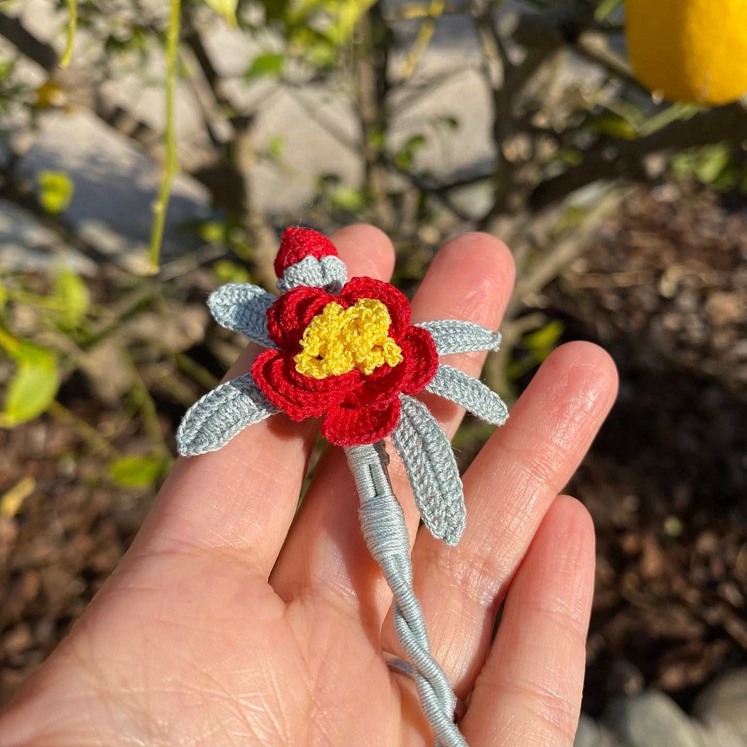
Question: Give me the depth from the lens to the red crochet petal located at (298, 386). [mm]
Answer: 170

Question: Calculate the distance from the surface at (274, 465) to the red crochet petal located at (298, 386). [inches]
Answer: 0.7

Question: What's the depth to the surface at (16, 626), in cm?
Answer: 24.3

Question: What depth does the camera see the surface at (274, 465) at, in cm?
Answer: 18.0

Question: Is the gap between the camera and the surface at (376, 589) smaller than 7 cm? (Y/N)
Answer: N

